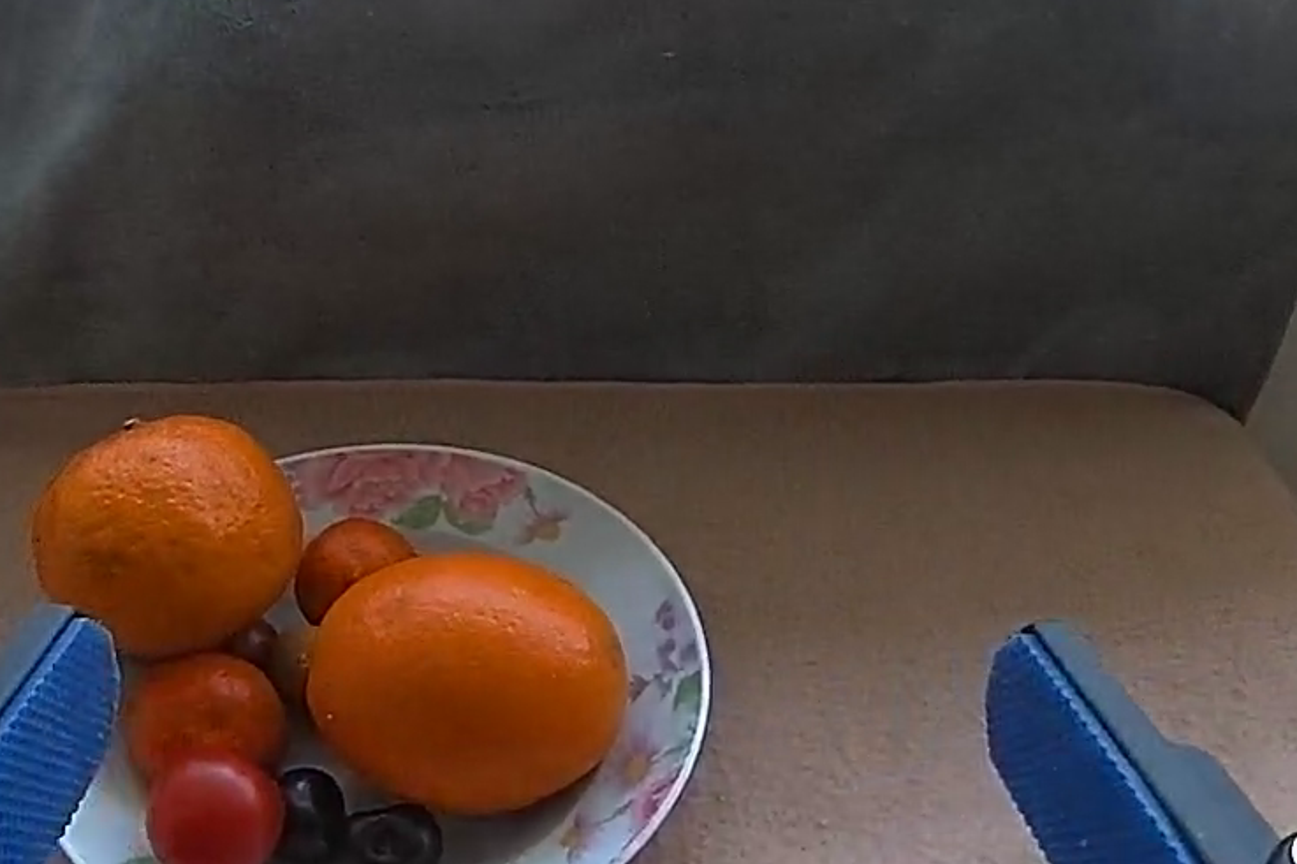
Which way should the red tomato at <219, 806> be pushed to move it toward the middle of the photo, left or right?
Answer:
Right.
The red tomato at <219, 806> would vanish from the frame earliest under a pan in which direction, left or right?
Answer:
Right.
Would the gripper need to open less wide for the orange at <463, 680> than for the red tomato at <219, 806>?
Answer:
No.
